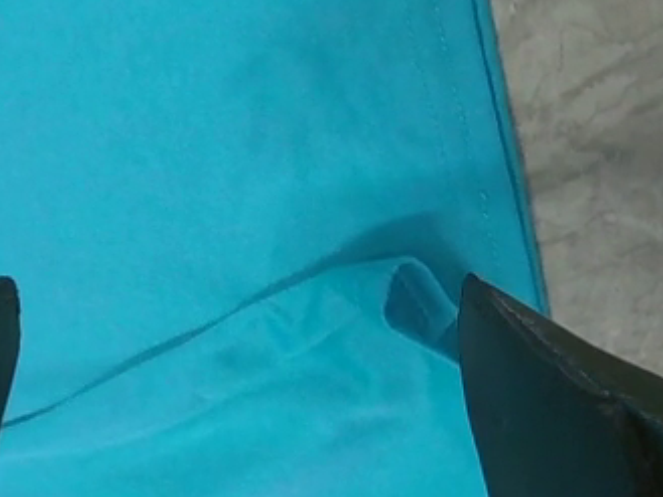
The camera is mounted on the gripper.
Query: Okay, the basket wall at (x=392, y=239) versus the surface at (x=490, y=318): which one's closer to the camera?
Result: Not in frame.
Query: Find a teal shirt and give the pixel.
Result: (x=107, y=67)
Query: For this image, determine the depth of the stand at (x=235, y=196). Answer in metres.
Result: Stand not visible.
